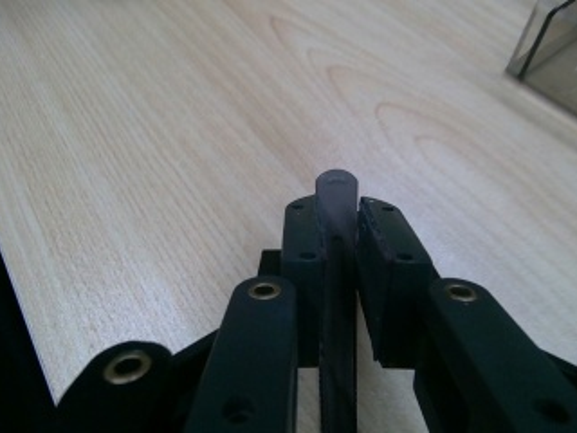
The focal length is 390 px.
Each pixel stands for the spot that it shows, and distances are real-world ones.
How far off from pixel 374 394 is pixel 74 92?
0.165 meters

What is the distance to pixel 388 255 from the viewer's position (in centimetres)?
7.4

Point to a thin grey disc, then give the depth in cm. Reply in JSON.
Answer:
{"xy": [338, 192], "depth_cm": 9.2}

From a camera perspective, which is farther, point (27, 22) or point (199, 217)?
point (27, 22)

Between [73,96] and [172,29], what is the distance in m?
0.056

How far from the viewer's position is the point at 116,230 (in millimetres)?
131

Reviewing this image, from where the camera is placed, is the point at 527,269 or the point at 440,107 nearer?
the point at 527,269

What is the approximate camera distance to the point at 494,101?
0.147 meters

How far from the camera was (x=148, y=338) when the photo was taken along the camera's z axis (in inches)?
4.38

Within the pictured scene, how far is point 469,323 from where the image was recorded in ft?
0.197

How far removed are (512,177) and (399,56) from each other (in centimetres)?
7.2

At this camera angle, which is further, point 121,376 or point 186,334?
point 186,334

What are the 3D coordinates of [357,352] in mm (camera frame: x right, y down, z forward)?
(16, 31, 88)

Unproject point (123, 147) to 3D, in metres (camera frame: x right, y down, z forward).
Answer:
(-0.062, -0.026, 0.150)

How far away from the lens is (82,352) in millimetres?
111

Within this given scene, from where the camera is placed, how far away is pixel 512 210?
0.122 metres

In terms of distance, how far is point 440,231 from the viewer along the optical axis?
0.120 metres

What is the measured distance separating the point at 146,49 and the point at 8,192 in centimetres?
8.5
